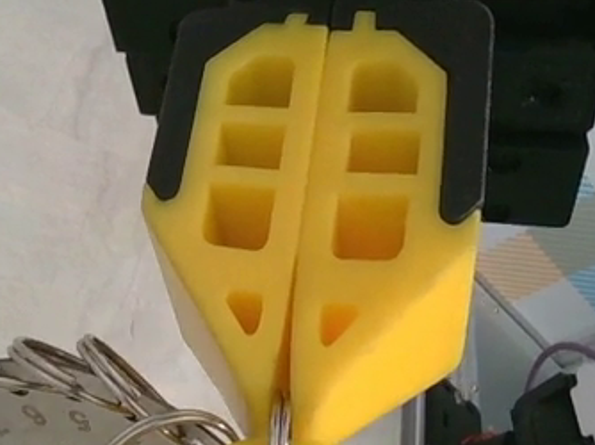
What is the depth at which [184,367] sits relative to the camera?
0.419 meters

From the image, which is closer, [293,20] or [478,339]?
[293,20]

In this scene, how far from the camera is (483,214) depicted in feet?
0.530

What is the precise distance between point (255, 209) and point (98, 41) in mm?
443

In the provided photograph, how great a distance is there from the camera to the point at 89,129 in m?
0.455

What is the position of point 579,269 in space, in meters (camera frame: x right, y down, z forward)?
(0.322, 0.054, 0.810)

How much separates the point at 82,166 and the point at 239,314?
364mm

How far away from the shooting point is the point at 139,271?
0.429m

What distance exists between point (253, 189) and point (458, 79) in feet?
0.116

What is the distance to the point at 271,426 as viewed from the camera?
3.53 inches

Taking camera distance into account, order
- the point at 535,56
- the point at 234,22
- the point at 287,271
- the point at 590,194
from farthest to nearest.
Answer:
the point at 590,194
the point at 535,56
the point at 234,22
the point at 287,271

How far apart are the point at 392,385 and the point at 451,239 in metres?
0.023

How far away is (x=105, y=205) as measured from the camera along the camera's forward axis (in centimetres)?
43.4

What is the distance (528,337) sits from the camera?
0.852 m

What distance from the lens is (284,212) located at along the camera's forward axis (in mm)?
101

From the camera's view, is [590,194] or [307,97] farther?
[590,194]

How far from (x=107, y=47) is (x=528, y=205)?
41.9 centimetres

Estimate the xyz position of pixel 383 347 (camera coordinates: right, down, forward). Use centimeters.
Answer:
(1.1, 1.7, 9.4)

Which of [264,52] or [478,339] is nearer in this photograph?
[264,52]

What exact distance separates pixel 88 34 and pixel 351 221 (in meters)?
0.449

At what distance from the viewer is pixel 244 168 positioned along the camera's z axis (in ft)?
0.347

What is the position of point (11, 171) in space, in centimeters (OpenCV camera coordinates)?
(-16.2, -2.9, 39.1)

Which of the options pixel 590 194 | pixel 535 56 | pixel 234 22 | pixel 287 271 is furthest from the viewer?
pixel 590 194
